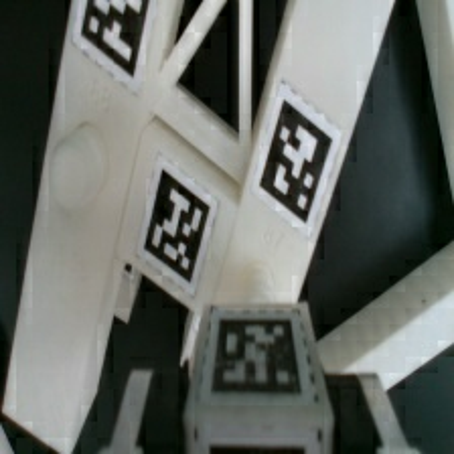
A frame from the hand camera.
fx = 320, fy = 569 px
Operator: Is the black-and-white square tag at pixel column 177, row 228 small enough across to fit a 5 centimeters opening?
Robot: yes
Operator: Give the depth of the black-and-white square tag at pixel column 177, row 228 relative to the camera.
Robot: approx. 13.2 centimeters
